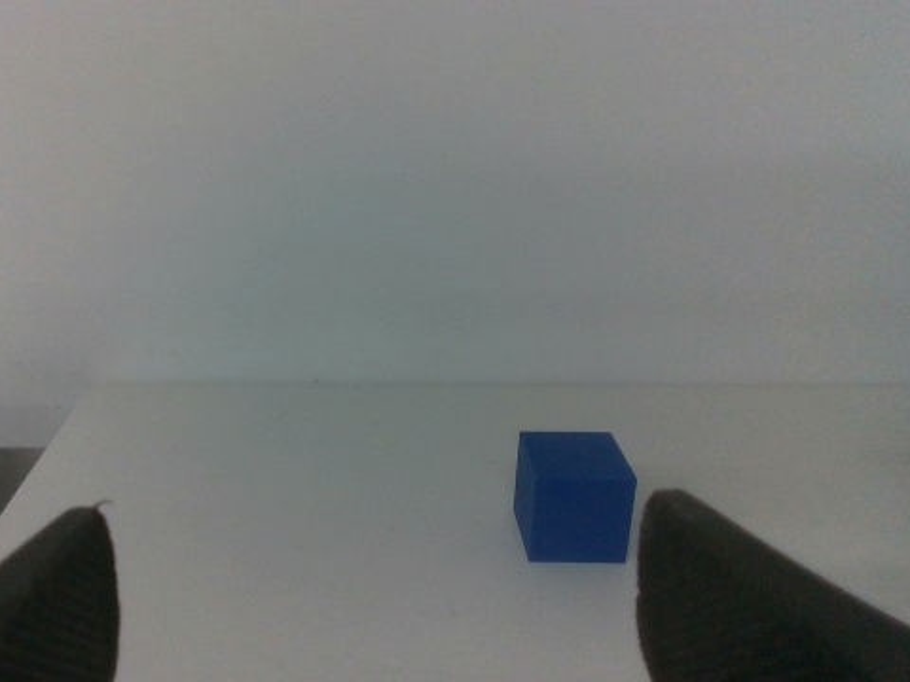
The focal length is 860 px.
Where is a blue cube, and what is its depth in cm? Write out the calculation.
Location: (573, 495)
Edges: (575, 432), (575, 561)
Size in the image = 561 - 432 = 129 px
Actual size ≈ 6.9 cm
Depth = focal length * actual size / size in the image = 860 * 6.9 / 129 = 46.0 cm
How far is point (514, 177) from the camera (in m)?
0.597
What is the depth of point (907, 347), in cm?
64.4
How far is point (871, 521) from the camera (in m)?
0.484
